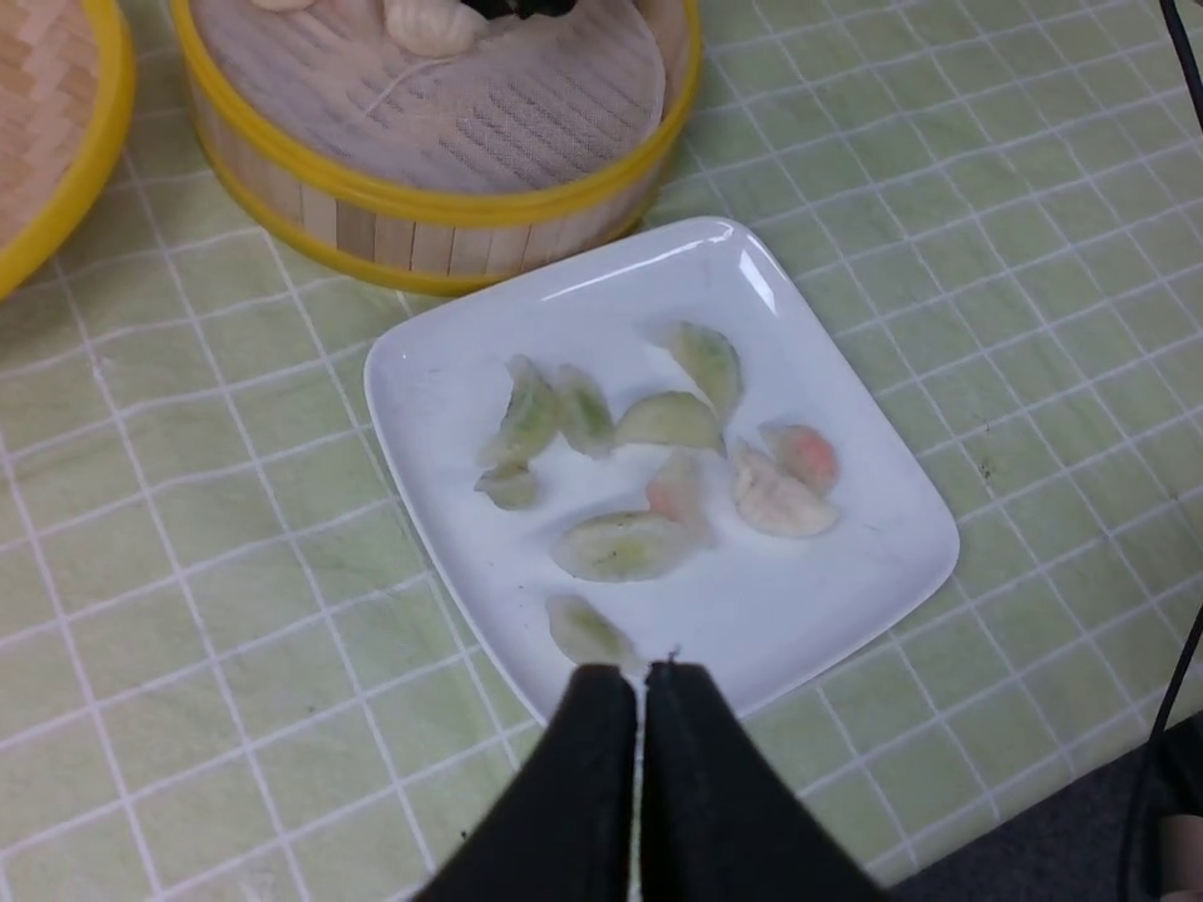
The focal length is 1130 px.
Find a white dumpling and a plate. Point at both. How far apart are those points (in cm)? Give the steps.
White dumpling: pixel (783, 509), depth: about 53.4 cm
Plate: pixel (772, 605), depth: about 53.0 cm
Gap in the image plane: about 4.5 cm
Depth gap = 53.4 - 53.0 = 0.4 cm
Distance = sqrt(gap in the image plane^2 + depth gap^2) = sqrt(4.5^2 + 0.4^2) = 4.5 cm
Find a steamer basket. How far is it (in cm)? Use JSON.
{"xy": [427, 242], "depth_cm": 53.1}
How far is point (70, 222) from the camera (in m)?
0.46
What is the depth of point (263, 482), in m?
0.51
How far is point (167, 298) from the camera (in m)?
0.53
